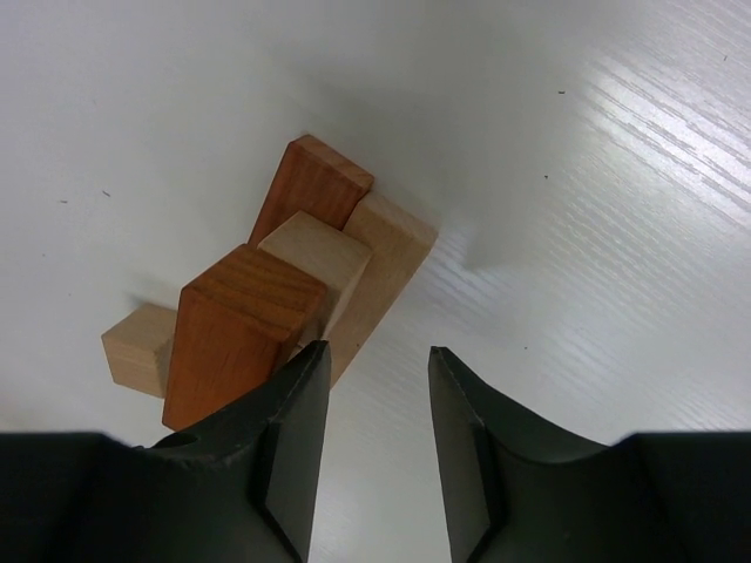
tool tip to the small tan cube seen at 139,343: 123 mm
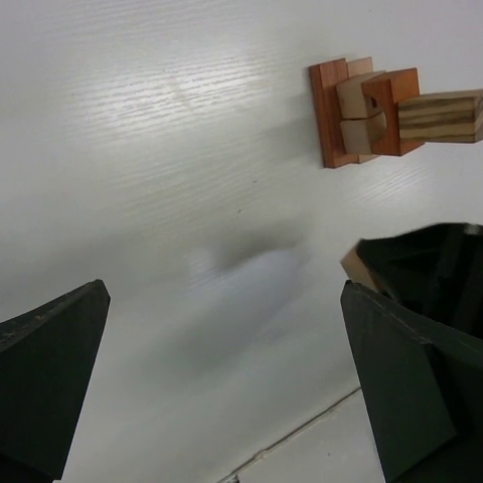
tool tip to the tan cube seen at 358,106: 238 mm
